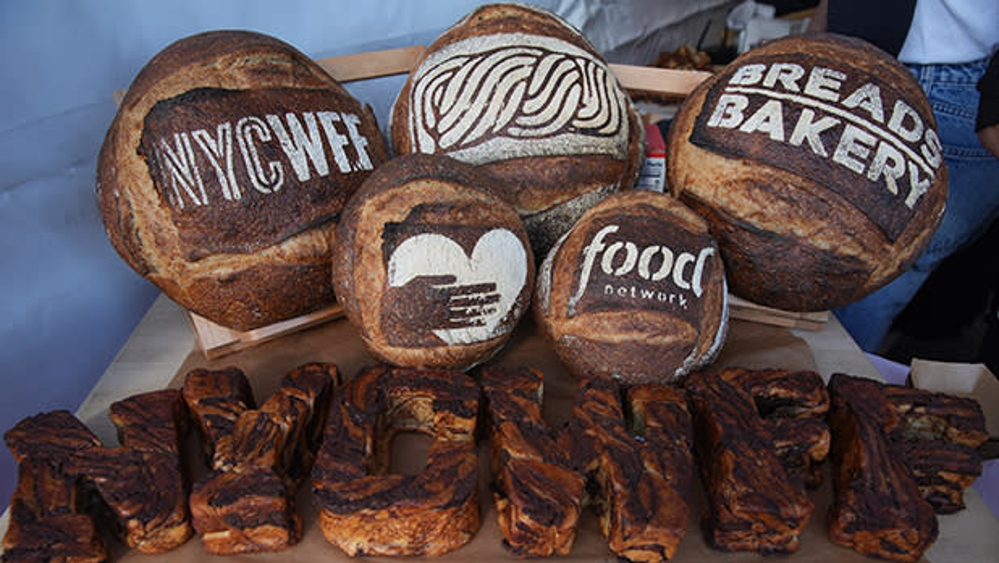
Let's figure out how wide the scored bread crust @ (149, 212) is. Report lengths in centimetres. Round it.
30 cm
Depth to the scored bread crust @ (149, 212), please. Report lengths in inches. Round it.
28 in
